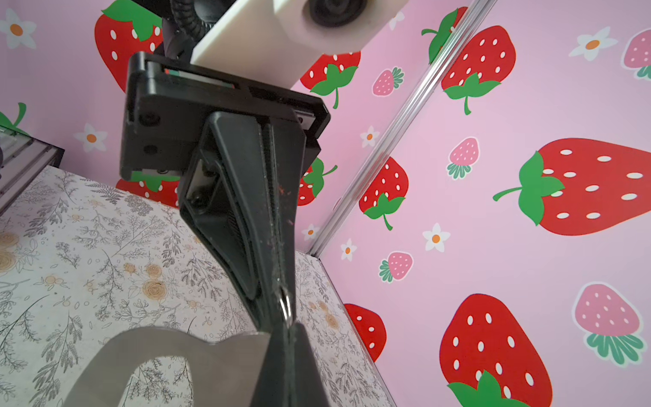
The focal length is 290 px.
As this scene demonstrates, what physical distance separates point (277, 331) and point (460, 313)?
0.623 meters

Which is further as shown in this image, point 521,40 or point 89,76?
point 521,40

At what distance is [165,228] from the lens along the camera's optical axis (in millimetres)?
582

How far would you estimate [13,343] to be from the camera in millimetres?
286

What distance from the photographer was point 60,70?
493mm

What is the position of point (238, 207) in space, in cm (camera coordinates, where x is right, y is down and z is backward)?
(-3.4, 0.1, -11.0)

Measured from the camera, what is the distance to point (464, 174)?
705 millimetres

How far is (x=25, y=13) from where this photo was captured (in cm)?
43.3

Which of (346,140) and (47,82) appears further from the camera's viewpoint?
(346,140)

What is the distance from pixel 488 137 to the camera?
2.262ft

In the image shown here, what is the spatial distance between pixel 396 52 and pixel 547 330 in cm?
63.6

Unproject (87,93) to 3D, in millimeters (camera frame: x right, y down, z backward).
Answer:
(-500, -216, -528)

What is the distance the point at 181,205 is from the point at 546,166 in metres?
0.665

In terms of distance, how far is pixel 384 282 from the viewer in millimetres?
770

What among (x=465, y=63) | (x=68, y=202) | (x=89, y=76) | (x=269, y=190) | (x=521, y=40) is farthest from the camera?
(x=465, y=63)

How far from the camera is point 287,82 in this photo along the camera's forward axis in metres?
0.144

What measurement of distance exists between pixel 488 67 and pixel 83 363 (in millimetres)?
936

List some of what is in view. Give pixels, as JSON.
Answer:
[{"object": "dangling keyring", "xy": [222, 376]}]
